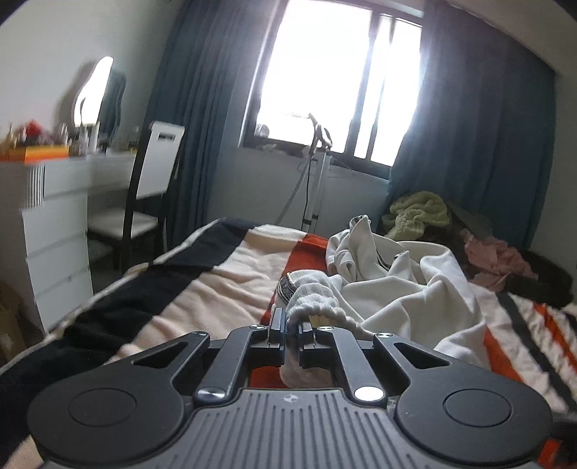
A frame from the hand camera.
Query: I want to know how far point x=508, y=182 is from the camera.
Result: 147.1 cm
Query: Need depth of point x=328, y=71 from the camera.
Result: 159.3 cm
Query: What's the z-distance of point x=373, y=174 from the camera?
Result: 172.7 cm
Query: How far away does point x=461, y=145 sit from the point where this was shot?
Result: 144.5 cm
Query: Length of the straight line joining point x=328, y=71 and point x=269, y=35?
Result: 52.6 cm
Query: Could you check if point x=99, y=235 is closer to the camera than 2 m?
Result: yes
